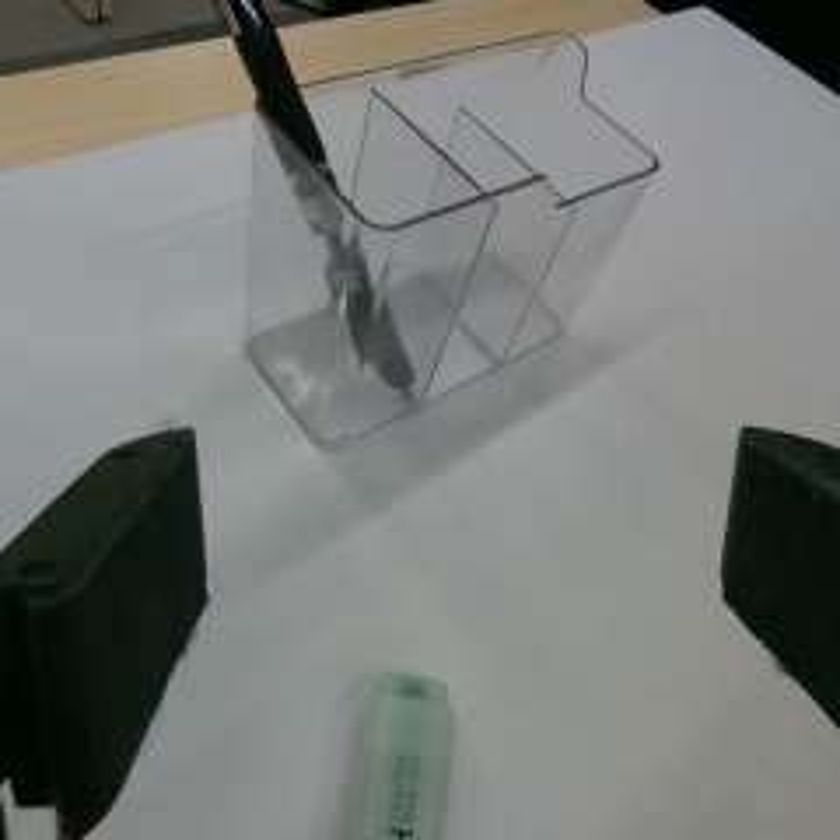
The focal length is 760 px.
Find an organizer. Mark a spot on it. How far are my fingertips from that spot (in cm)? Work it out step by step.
Where the fingertips would meet: pixel (470, 471), depth ~ 11.4 cm
Organizer: pixel (428, 250), depth ~ 20.5 cm
Forward = object depth - fingertip depth = 20.5 - 11.4 = 9.1 cm
Right of the fingertips ~ -0.3 cm
Down from the fingertips ~ -5.4 cm
Total distance = sqrt(forward**2 + right**2 + down**2) = sqrt(9.1**2 + (-0.3)**2 + (-5.4)**2) = 10.6 cm
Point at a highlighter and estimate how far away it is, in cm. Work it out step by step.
Position in the image: (404, 747)
Edges: (359, 754), (446, 763)
Apparent size = sqrt((446 - 359)**2 + (763 - 754)**2) = 87 px
Physical size ~ 2.3 cm
Depth = focal length * physical size / apparent size = 760 * 2.3 / 87 = 20.1 cm
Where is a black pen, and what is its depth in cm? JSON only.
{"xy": [260, 43], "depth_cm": 19.3}
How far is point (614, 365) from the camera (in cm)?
32.1
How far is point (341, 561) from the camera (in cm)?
24.3
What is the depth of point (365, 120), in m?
0.23
